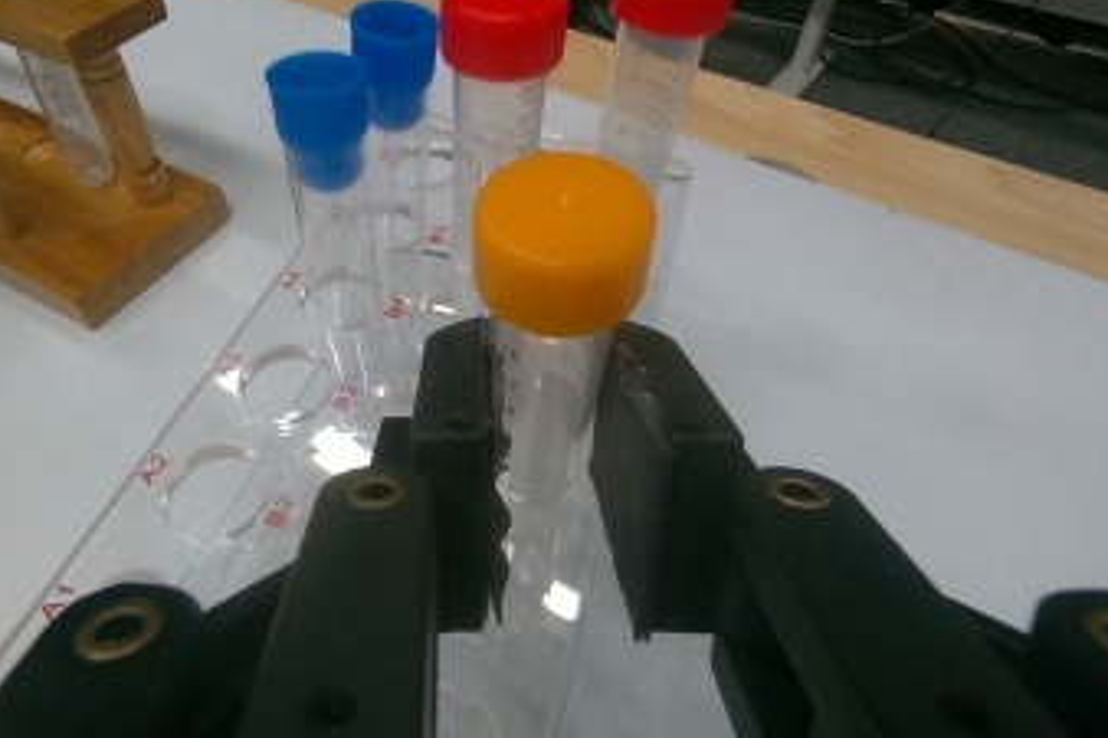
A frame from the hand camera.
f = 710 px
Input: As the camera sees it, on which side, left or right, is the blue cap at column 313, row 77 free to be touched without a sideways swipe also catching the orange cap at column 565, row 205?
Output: Left
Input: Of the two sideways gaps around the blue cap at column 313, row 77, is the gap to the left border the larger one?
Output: No
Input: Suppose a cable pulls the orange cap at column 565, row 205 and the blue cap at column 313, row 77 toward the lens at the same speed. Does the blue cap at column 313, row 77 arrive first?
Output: No
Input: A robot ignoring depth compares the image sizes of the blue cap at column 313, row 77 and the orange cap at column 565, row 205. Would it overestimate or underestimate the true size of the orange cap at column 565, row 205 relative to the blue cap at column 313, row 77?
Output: Overestimate
